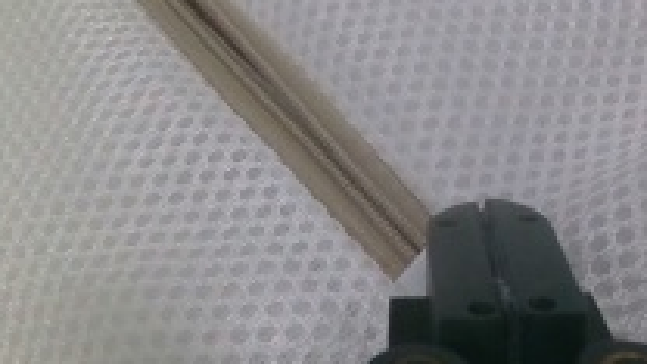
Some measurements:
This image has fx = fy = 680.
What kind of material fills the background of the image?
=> The background is a white mesh material.
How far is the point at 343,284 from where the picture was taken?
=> Its depth is about 3.9 in.
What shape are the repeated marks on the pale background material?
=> Small, roundish holes
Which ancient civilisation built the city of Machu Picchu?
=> The Inca civilisation
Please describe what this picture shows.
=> A dark gripper is positioned at the end of a beige strip with lengthwise ridges, resembling a zipper, which runs diagonally across white mesh material.
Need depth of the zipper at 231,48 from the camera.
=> Approximately 5.8 in.
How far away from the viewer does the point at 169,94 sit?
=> Estimated at 5.3 in.
